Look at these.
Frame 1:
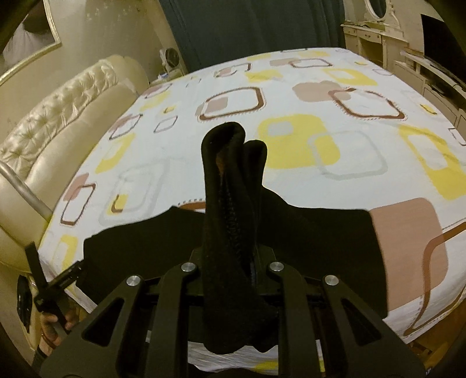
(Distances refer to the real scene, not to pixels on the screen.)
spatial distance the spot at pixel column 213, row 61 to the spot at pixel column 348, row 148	272.1 centimetres
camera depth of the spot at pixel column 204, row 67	234.1 centimetres
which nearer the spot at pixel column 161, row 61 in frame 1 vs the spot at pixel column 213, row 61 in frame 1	The spot at pixel column 161, row 61 in frame 1
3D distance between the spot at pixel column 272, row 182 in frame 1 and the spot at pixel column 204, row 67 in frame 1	279.7 centimetres
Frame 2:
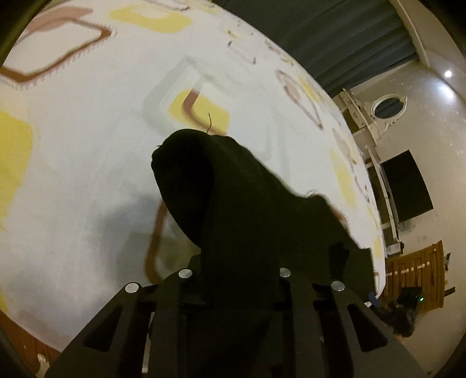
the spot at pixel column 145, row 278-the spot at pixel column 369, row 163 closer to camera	The spot at pixel column 145, row 278
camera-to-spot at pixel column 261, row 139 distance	27.4 centimetres
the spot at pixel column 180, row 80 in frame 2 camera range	21.2 centimetres
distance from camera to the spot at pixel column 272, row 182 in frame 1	32.9 centimetres
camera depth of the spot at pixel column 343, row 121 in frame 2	124.1 centimetres
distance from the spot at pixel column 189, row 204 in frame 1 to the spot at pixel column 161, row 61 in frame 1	253.6 centimetres
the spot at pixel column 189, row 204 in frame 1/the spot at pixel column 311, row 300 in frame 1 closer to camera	The spot at pixel column 311, row 300 in frame 1
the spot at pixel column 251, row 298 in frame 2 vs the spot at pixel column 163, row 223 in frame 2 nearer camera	The spot at pixel column 251, row 298 in frame 2
